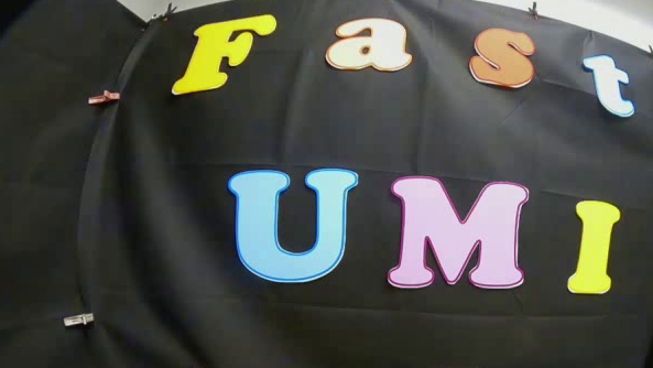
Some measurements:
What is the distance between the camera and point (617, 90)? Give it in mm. About 923 millimetres
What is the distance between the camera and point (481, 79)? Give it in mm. About 972 millimetres
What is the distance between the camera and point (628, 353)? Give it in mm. About 679 millimetres
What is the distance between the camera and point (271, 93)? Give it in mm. About 1015 millimetres
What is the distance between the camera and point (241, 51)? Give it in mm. About 1072 millimetres
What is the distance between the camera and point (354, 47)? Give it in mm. About 1031 millimetres
